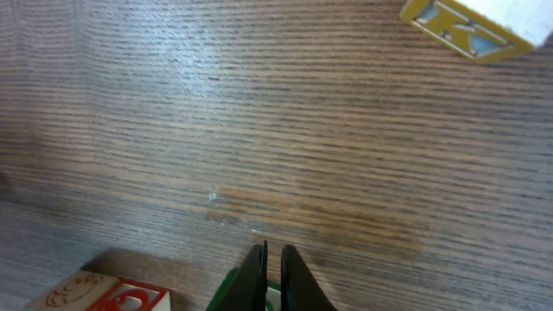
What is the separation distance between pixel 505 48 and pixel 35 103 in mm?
191

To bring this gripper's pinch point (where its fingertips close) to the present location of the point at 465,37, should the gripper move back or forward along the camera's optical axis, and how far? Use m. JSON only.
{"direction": "back", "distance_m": 0.019}

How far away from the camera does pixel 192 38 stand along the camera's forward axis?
0.112 m

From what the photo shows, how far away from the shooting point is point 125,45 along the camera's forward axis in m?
0.120

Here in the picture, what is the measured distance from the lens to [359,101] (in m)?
0.102

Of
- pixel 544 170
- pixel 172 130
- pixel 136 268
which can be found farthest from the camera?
pixel 136 268

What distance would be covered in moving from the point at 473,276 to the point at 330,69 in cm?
9.4

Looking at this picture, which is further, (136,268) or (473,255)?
(136,268)

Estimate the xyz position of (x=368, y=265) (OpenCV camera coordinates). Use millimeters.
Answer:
(38, 45, 113)

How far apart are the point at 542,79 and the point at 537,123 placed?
0.014 m

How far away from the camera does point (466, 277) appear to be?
0.105 meters

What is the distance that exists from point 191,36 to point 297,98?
50mm

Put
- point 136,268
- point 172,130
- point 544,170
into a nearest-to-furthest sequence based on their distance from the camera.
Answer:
point 544,170 → point 172,130 → point 136,268

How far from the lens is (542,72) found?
87 millimetres

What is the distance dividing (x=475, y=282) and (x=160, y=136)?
0.460ft

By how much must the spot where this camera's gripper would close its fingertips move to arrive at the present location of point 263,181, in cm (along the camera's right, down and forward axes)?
(-0.4, -2.4, 2.2)

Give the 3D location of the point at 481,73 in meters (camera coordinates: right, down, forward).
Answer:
(0.068, -0.026, 0.091)

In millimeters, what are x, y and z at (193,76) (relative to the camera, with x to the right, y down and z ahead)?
(-33, -32, 116)

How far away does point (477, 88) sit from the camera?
0.092 metres

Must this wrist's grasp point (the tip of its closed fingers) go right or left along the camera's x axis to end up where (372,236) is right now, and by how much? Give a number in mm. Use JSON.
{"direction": "right", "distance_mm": 39}

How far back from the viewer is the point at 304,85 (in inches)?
4.15

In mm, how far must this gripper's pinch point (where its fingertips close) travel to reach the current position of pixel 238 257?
39

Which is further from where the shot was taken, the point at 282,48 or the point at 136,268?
the point at 136,268

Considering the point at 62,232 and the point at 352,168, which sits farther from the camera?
the point at 62,232

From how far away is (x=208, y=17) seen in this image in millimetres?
109

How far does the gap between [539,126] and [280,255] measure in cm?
10.4

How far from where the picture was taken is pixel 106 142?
0.133m
